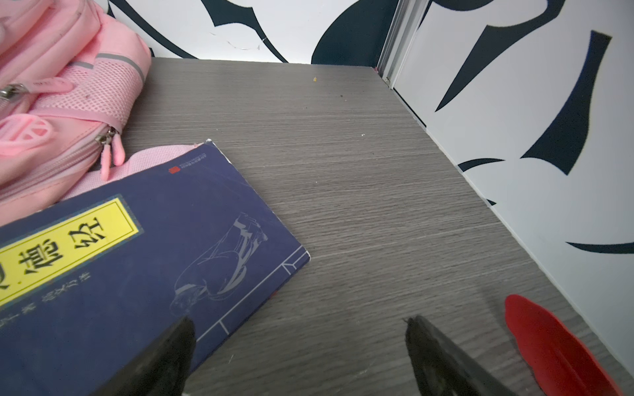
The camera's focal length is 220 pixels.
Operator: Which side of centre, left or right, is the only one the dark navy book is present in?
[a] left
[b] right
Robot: a
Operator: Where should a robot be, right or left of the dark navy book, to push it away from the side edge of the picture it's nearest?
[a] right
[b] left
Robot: b
